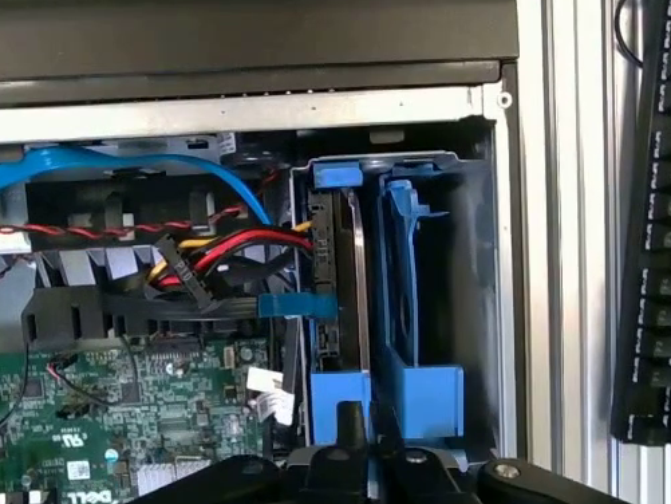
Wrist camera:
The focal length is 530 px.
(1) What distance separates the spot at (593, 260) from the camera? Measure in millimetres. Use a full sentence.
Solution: The range from the camera to the spot at (593, 260) is 362 millimetres.
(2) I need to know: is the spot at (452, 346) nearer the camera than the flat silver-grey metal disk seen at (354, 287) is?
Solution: nope
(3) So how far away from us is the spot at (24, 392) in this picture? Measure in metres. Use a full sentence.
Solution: The spot at (24, 392) lies at roughly 0.311 metres from the camera.
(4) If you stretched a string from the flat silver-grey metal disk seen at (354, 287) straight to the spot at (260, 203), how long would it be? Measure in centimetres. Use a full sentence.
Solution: The 3D distance between the flat silver-grey metal disk seen at (354, 287) and the spot at (260, 203) comes to 6.4 centimetres.
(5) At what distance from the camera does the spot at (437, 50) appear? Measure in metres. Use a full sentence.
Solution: Looking through the camera, the spot at (437, 50) is about 0.170 metres away.
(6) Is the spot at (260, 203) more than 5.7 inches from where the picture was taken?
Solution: yep
